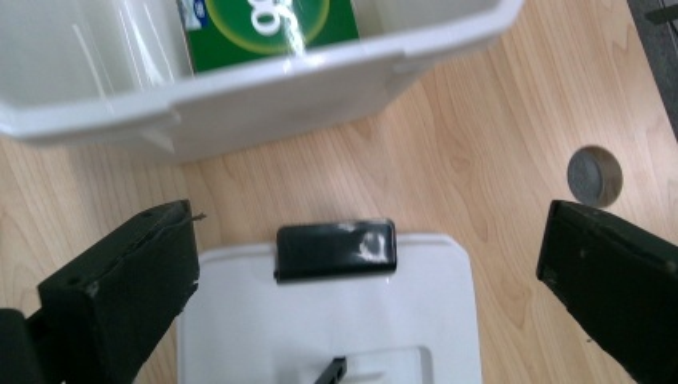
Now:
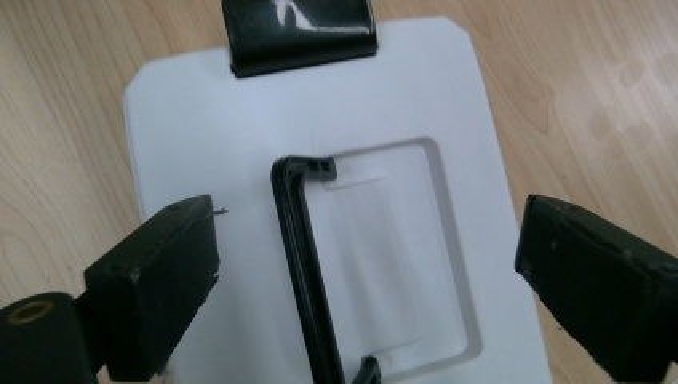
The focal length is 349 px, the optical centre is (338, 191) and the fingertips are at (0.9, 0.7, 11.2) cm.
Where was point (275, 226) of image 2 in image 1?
out of view
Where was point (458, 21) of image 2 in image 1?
[459, 239]
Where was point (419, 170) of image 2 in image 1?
[413, 371]
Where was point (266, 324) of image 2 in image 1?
out of view
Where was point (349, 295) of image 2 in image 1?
out of view
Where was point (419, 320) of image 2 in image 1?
out of view
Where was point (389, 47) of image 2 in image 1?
[405, 268]
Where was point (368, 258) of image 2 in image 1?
out of view
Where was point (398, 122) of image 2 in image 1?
[403, 332]
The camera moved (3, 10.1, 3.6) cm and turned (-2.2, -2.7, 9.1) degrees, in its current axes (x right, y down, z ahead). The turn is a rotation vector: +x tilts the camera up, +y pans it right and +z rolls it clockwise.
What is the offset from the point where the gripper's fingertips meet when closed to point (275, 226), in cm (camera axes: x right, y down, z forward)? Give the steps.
In image 1: out of view, so can't triangulate
Depth ≈ 16.0 cm
Right of the camera = (x - centre x) · depth / focal length = (275 - 338) · 16.0 / 349 = -2.9 cm
Down from the camera = (y - centre y) · depth / focal length = (226 - 191) · 16.0 / 349 = 1.6 cm
Offset = (right, down, depth) - fingertips = (-2.9, 1.6, 16.0) - (0.9, 0.7, 11.2) = (-3.8, 0.9, 4.8) cm
Between the fingers? no
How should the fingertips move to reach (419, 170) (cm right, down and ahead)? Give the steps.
In image 1: (413, 371)
Lens distortion: small
With the camera's turn undone = (413, 371) rotated by (2.2, 2.7, -9.1) degrees = (455, 341)
Parallax in y = 341 - 170 = 171 px
Pixels from centre = 341 - 191 = 150 px
Depth = (focal length · move down - pixels from centre · move ahead) / parallax = (349 · 10.1 - 150 · 3.6) / 171 = (3524.9 - 540) / 171 = 2984.9 / 171 = 17.5 cm
Right of the camera = (x - centre x) · depth / focal length = (419 - 338) · 17.5 / 349 = 4.1 cm
Down from the camera = (y - centre y) · depth / focal length = (170 - 191) · 17.5 / 349 = -1.1 cm
Offset = (right, down, depth) - fingertips = (4.1, -1.1, 17.5) - (0.9, 0.7, 11.2) = (3.2, -1.8, 6.3) cm
Between the fingers? no
